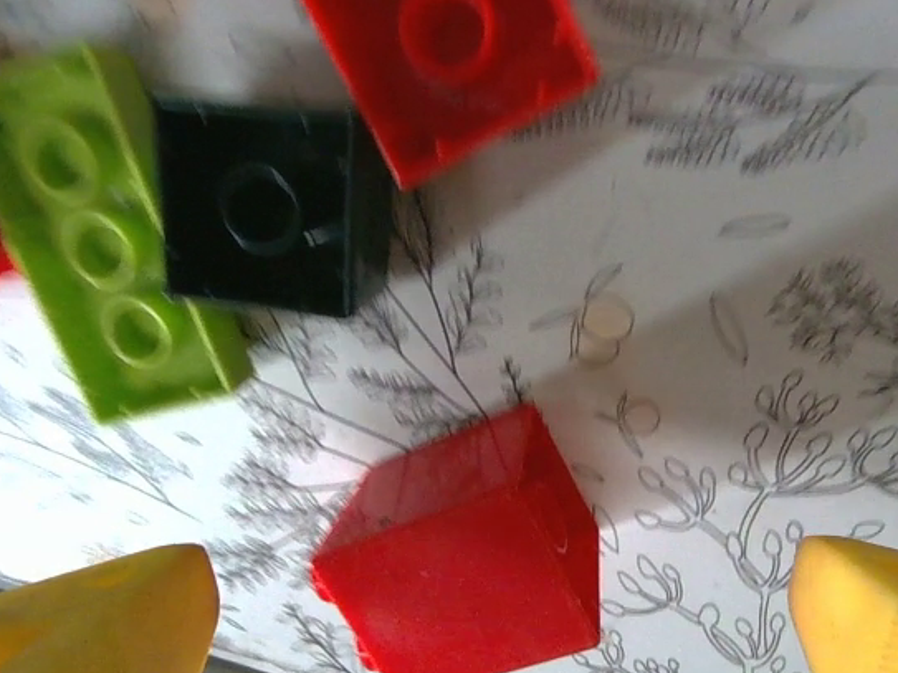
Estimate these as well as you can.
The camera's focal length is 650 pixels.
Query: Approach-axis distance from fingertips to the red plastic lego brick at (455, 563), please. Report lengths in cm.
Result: 0.7 centimeters
